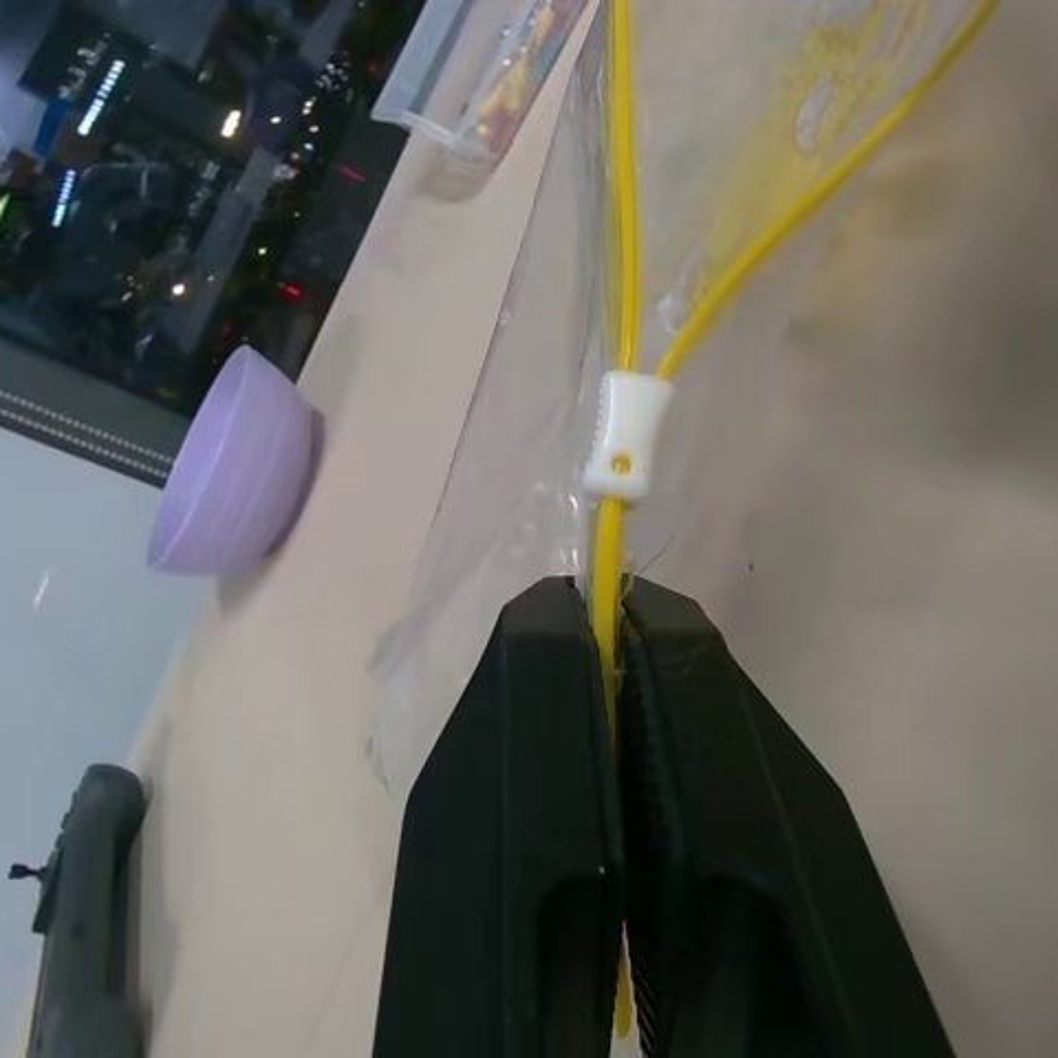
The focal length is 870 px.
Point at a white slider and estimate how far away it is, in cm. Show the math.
Pixel: (618, 430)
Edges: (611, 496), (639, 374)
Size in pixels = sqrt((639 - 611)^2 + (496 - 374)^2) = 125 px
Physical size ≈ 1.2 cm
Depth = focal length * physical size / size in pixels = 870 * 1.2 / 125 = 8.4 cm
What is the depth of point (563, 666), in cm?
7.3
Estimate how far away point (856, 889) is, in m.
0.06
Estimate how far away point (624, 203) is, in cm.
9.4
